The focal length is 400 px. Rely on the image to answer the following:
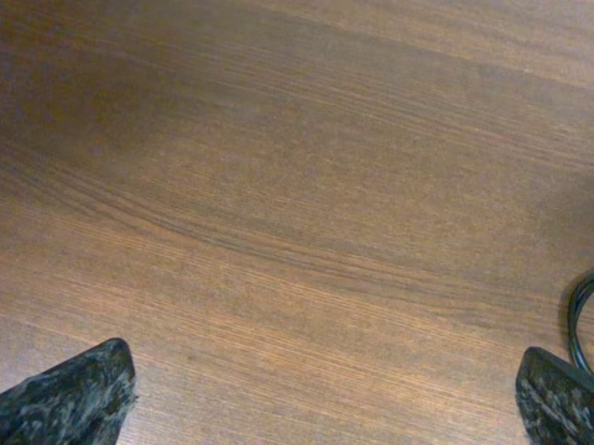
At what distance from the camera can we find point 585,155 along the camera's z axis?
379mm

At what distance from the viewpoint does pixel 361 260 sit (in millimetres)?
361

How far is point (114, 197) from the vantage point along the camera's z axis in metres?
0.395

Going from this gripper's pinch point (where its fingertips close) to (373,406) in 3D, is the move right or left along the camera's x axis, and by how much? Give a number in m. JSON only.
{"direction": "right", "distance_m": 0.055}

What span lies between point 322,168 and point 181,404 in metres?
0.240

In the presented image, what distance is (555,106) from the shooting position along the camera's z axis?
1.307ft

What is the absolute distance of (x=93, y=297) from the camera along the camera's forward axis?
1.200 feet

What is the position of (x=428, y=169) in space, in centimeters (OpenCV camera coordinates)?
(13.0, -5.2, 38.5)

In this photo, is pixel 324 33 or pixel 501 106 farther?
pixel 324 33

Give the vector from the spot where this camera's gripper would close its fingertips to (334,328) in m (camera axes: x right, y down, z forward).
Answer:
(0.025, 0.057, 0.249)

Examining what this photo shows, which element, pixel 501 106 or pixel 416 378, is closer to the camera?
pixel 416 378

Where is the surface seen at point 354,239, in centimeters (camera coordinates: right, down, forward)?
(5.4, 1.5, 36.7)

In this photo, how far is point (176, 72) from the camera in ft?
1.432

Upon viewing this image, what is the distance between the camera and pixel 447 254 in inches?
14.08

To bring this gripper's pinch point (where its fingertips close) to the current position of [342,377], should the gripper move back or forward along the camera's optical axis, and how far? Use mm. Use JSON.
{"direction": "forward", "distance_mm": 237}

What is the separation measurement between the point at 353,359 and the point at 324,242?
10.4 centimetres

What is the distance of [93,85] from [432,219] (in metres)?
0.372

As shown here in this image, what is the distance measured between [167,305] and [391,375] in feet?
0.658

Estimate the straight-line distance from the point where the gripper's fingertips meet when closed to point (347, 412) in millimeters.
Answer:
260

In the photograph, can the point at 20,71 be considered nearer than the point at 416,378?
No

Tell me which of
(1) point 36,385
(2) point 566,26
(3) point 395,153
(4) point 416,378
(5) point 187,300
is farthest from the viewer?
(2) point 566,26

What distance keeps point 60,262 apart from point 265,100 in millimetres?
245

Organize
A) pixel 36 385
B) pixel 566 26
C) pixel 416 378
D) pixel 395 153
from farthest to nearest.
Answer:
1. pixel 566 26
2. pixel 395 153
3. pixel 416 378
4. pixel 36 385

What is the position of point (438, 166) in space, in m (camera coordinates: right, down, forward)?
(0.140, -0.056, 0.385)

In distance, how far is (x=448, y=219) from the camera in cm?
36.8

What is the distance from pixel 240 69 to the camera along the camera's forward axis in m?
0.433

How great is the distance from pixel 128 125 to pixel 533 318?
0.427 metres
